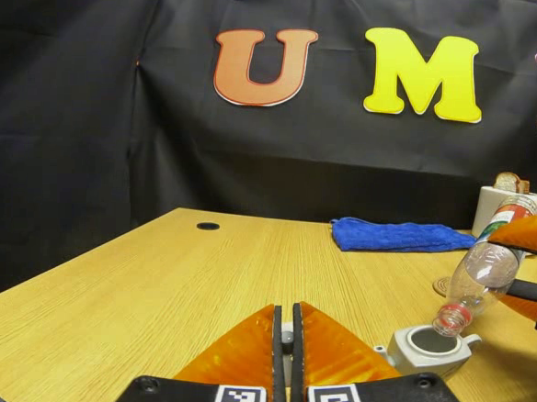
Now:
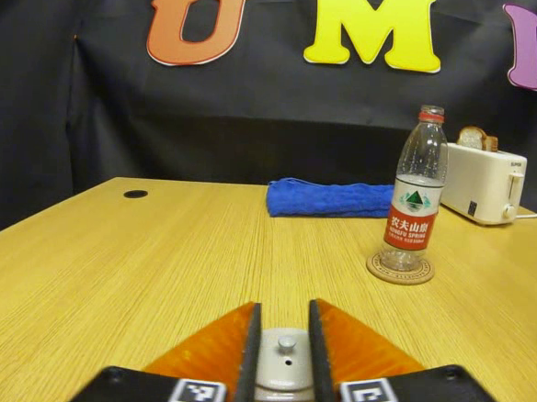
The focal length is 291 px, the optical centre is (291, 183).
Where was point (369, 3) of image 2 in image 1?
[421, 55]
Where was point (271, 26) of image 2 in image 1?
[334, 73]
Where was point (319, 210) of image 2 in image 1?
[382, 246]
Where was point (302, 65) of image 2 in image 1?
[362, 113]
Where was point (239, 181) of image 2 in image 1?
[300, 218]
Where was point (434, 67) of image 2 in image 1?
[476, 117]
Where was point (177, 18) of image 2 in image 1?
[243, 57]
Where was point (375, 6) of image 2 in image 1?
[426, 59]
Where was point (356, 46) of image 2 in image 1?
[409, 97]
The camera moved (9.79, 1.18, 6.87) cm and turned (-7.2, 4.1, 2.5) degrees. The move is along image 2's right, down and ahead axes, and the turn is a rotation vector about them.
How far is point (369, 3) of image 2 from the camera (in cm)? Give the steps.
Match in image 1: (421, 55)
Lens distortion: too large to triangulate
Estimated depth ≈ 57.8 cm
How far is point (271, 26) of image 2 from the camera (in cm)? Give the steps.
Match in image 1: (334, 73)
Lens distortion: too large to triangulate
Estimated depth ≈ 62.2 cm
